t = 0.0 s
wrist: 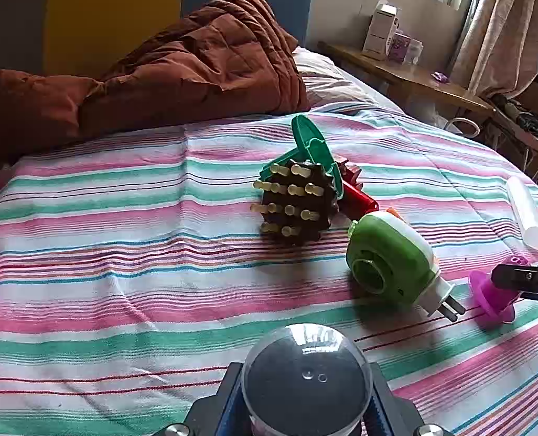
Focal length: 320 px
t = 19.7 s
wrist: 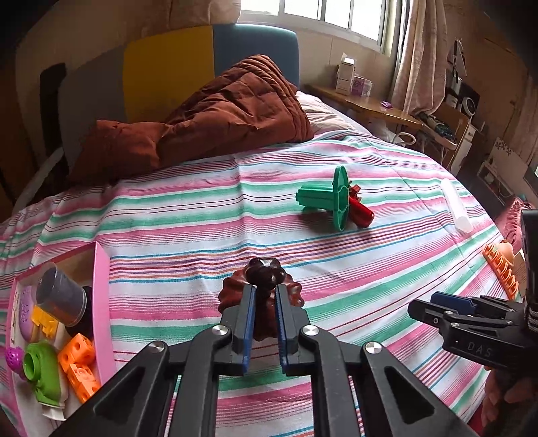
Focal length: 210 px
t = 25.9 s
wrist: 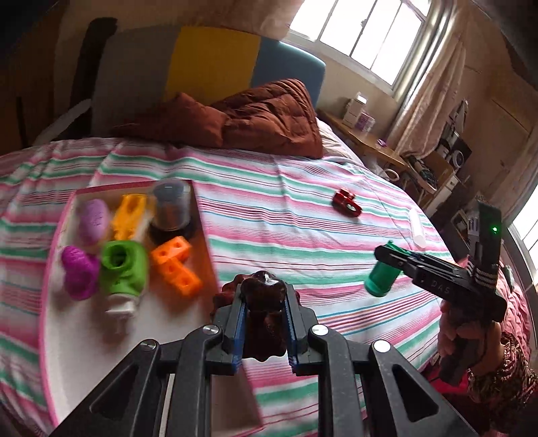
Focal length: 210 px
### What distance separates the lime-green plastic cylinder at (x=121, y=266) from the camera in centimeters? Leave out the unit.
14.9

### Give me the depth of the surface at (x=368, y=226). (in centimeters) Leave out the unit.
41.4

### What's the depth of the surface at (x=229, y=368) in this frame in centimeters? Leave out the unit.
6.3

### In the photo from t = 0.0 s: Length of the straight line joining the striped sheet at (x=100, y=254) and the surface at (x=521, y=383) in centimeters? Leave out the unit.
31.9

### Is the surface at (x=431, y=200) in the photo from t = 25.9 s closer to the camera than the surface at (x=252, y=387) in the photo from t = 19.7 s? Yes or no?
no

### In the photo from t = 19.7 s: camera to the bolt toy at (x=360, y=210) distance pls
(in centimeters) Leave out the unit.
23.8

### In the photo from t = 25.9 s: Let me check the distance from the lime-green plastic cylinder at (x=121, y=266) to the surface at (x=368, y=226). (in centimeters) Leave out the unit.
44.3

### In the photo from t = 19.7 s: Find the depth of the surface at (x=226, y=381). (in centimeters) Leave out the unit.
12.5

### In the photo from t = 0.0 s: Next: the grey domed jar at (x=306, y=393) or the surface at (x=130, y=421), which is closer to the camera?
grey domed jar at (x=306, y=393)

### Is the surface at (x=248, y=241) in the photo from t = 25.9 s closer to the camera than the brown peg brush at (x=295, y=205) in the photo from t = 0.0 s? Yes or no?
no

